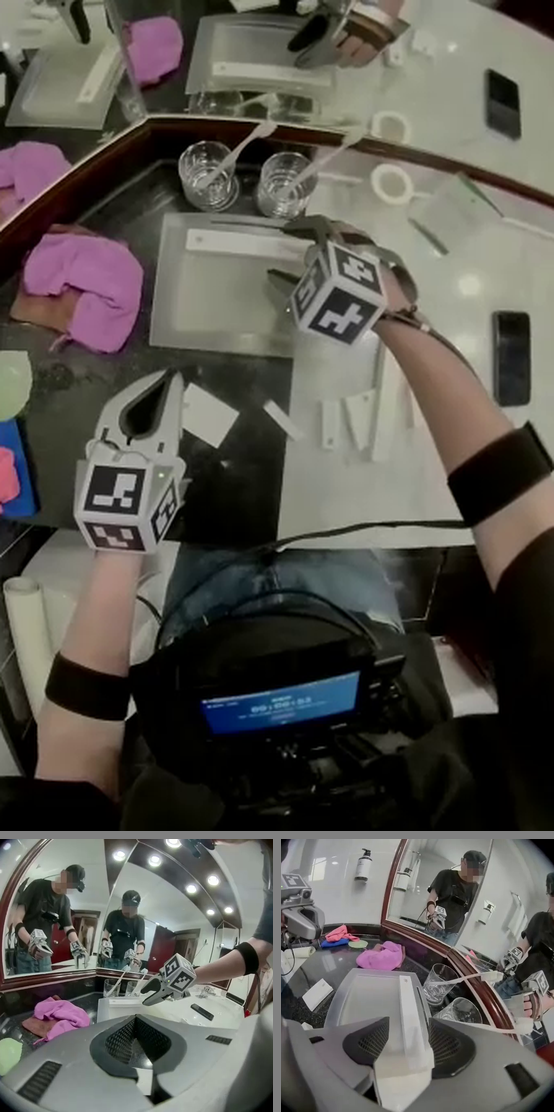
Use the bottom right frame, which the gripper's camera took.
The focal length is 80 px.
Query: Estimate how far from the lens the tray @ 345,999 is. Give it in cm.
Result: 11.6 centimetres
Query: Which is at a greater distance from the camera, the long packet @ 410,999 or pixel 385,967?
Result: pixel 385,967
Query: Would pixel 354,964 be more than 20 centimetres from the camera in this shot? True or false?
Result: true
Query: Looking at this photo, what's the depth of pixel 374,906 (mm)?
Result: 307 millimetres
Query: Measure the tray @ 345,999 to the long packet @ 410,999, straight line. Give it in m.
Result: 0.129 metres
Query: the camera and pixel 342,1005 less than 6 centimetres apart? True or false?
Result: false
